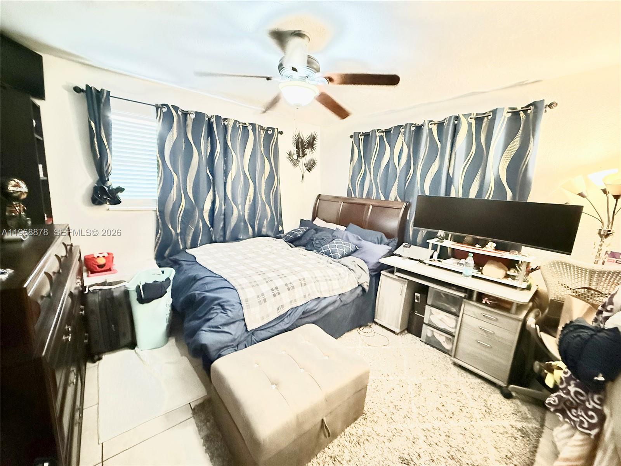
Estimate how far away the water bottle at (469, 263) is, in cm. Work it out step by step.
Edge pixels: (471, 253), (466, 277)
Actual size ~ 22.8 cm
Size in pixels = sqrt((471 - 466)**2 + (277 - 253)**2) = 25 px
Focal length ~ 250 px
Distance = focal length * actual size / size in pixels = 250 * 22.8 / 25 = 228.0 cm
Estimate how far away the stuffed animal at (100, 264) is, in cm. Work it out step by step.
Edge pixels: (83, 263), (113, 263)
Actual size ~ 27.6 cm
Size in pixels = 113 - 83 = 30 px
Distance = focal length * actual size / size in pixels = 250 * 27.6 / 30 = 230.0 cm
